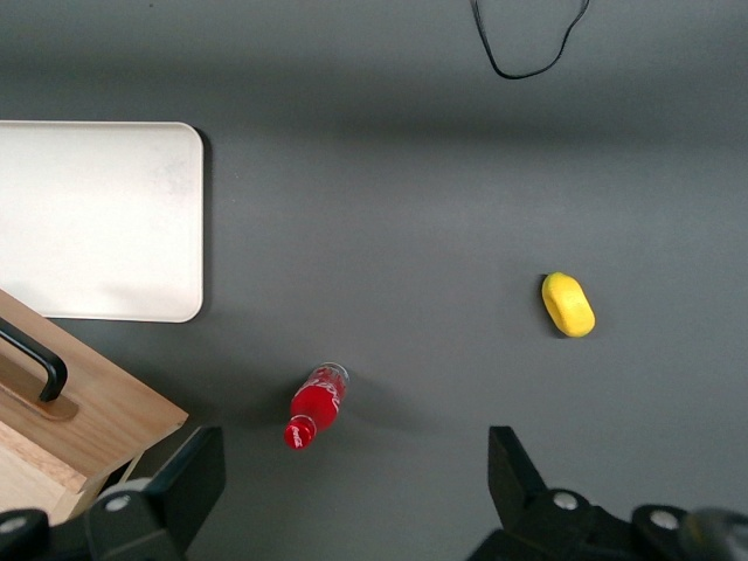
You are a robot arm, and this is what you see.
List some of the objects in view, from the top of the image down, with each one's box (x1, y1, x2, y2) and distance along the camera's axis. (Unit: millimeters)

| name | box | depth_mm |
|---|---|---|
| white tray | [0, 122, 202, 323] | 619 |
| yellow mango | [541, 272, 595, 338] | 544 |
| wooden box | [0, 290, 187, 524] | 358 |
| red soda bottle | [284, 362, 349, 450] | 483 |

